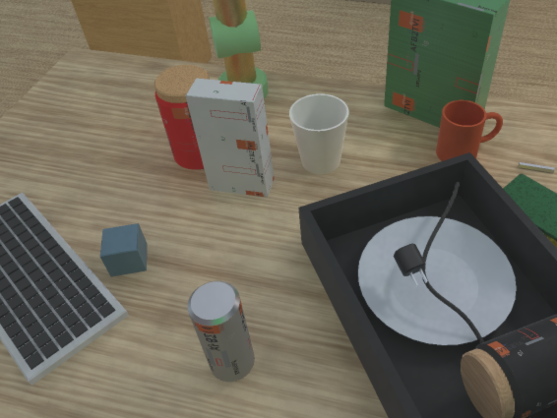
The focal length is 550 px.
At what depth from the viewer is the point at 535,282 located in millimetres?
681

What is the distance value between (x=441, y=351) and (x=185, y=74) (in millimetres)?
523

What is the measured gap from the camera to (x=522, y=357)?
52.4 centimetres

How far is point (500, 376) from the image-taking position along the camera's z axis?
51.7cm

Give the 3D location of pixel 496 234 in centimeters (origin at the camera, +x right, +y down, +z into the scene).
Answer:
(29.9, 3.5, 73.7)

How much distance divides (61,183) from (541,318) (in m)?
0.73

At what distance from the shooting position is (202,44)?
2.32 metres

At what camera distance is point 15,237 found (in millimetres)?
810

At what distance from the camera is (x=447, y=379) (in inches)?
24.34

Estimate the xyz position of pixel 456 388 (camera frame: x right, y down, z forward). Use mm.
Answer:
(200, 202, 610)

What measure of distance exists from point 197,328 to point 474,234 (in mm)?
391

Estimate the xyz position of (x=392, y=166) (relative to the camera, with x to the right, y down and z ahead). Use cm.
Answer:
(18.0, -6.7, 86.1)

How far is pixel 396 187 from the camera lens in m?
0.74

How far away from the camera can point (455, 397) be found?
1.978 feet

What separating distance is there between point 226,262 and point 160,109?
0.25 m

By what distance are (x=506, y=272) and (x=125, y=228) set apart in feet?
1.65

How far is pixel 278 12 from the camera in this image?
8.708 feet
